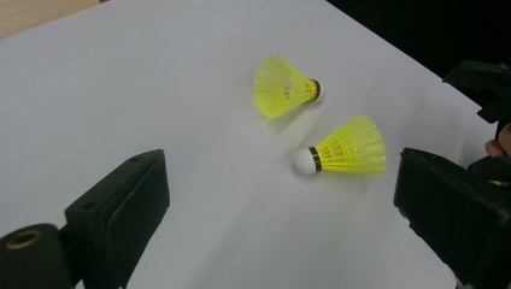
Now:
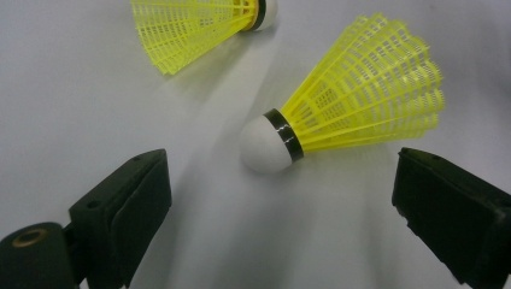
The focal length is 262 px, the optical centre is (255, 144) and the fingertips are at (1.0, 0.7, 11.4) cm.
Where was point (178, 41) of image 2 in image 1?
[272, 100]
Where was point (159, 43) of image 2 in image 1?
[262, 99]
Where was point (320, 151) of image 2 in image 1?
[330, 170]
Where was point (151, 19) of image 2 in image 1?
[261, 86]
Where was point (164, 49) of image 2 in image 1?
[264, 103]
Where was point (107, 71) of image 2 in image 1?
[236, 109]
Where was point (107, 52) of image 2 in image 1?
[237, 98]
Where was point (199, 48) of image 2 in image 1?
[282, 106]
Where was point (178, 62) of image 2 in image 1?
[271, 111]
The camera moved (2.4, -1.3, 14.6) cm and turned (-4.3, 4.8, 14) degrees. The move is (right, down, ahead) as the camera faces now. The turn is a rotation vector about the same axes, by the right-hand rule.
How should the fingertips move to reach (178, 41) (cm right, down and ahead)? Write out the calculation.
In image 1: (272, 100)
Lens distortion: small
Without the rotation = (272, 100) rotated by (4.3, -4.8, -14) degrees = (237, 79)
Disparity in x = 237 - 178 = 59 px
Pixels from centre = 237 - 255 = -18 px
Depth = (focal length * move right - pixels from centre * move ahead) / disparity = (262 * 2.4 - (-18) * 14.6) / 59 = (628.8 - (-262.8)) / 59 = 891.6 / 59 = 15.1 cm
Right of the camera = (x - centre x) * depth / focal length = (178 - 255) * 15.1 / 262 = -4.4 cm
Down from the camera = (y - centre y) * depth / focal length = (41 - 144) * 15.1 / 262 = -5.9 cm
From the fingertips = (right, down, depth) - fingertips = (-4.4, -5.9, 15.1) - (1.0, 0.7, 11.4) = (-5.4, -6.6, 3.7) cm
Would closing now pinch that exact spot? no
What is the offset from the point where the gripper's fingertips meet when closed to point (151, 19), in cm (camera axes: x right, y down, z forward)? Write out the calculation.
In image 1: (261, 86)
Lens distortion: small
Without the rotation = (261, 86) rotated by (4.3, -4.8, -14) degrees = (222, 68)
Disparity in x = 222 - 151 = 71 px
Pixels from centre = 222 - 255 = -33 px
Depth = (focal length * move right - pixels from centre * move ahead) / disparity = (262 * 2.4 - (-33) * 14.6) / 71 = (628.8 - (-481.8)) / 71 = 1110.6 / 71 = 15.6 cm
Right of the camera = (x - centre x) * depth / focal length = (151 - 255) * 15.6 / 262 = -6.2 cm
Down from the camera = (y - centre y) * depth / focal length = (19 - 144) * 15.6 / 262 = -7.4 cm
From the fingertips = (right, down, depth) - fingertips = (-6.2, -7.4, 15.6) - (1.0, 0.7, 11.4) = (-7.2, -8.1, 4.2) cm
Would closing now pinch that exact spot? no
